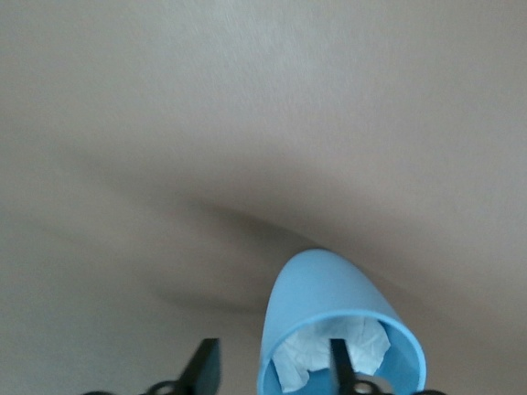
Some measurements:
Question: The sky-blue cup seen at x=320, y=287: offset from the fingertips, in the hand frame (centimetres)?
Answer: The move is 2.3 centimeters to the right, 2.8 centimeters up and 2.0 centimeters forward.

